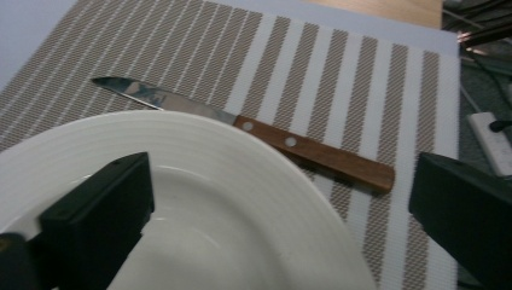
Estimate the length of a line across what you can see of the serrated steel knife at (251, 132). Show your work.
Physical size ≈ 20.4 cm
Edges: (95, 78), (393, 182)
Size in pixels = sqrt((393 - 95)^2 + (182 - 78)^2) = 316 px
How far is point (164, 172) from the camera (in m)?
0.130
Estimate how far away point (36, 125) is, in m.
0.171
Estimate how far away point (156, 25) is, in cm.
20.4
